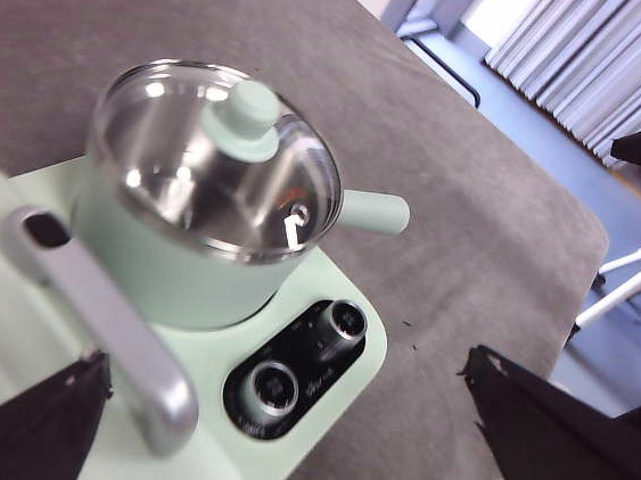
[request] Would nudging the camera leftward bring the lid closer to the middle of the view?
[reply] yes
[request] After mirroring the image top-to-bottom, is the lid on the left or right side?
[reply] left
